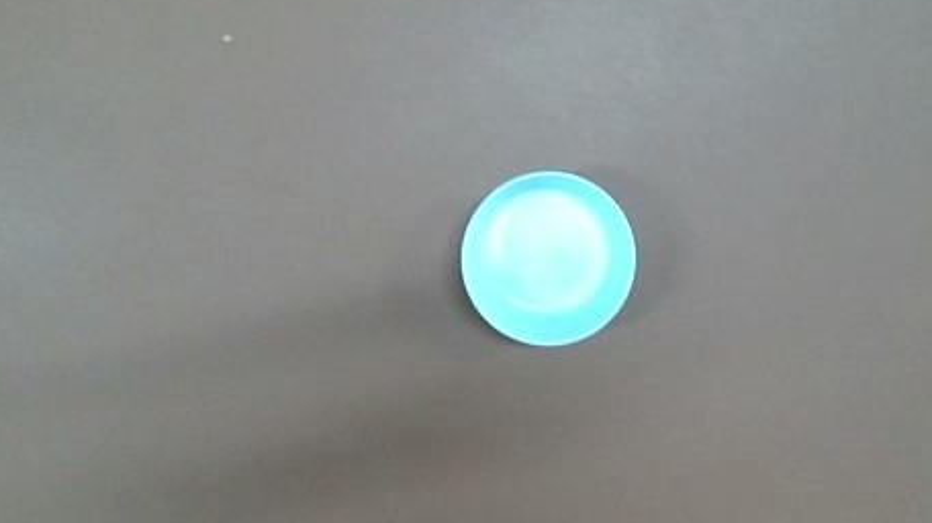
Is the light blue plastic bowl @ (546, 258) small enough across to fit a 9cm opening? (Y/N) N
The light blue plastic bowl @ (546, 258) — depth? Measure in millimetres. 580mm
